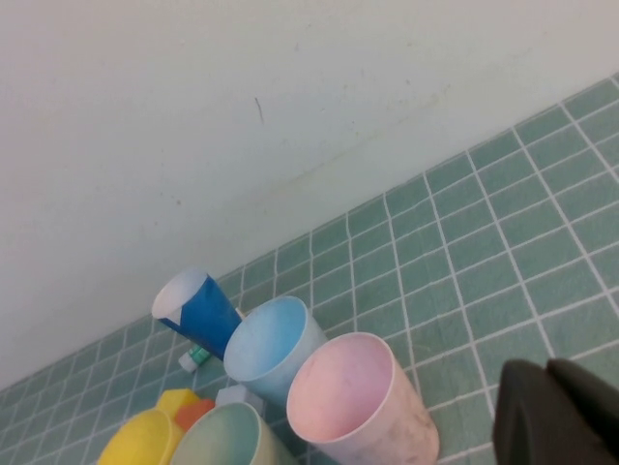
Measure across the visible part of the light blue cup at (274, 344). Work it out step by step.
Physical size ≈ 7.1 cm
Opposite edges: (248, 387), (302, 301)
Size in pixels = √((302 − 248)² + (387 − 301)²) = 102 px
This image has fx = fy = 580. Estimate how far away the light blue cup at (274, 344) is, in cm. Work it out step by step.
Depth = focal length × physical size / size in pixels = 580 × 7.1 / 102 = 40.4 cm
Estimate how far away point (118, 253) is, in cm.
64.6
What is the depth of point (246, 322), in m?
0.442
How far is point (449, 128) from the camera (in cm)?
55.1
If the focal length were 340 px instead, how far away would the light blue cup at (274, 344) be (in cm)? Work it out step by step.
Depth = focal length × physical size / size in pixels = 340 × 7.1 / 102 = 23.7 cm
